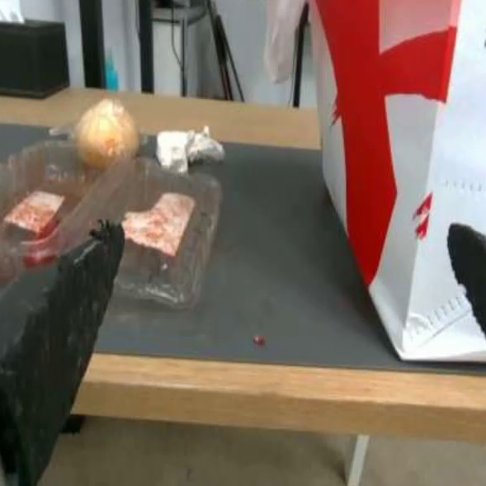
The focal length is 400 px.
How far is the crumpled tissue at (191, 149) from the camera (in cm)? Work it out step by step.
Actual size ~ 8.7 cm
Opposite edges: (155, 154), (222, 146)
Apparent size = sqrt((222 - 155)**2 + (154 - 146)**2) = 67 px
Depth = focal length * actual size / apparent size = 400 * 8.7 / 67 = 51.9 cm
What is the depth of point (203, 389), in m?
0.248
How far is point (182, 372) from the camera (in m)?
0.256
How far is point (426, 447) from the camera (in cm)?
122.0
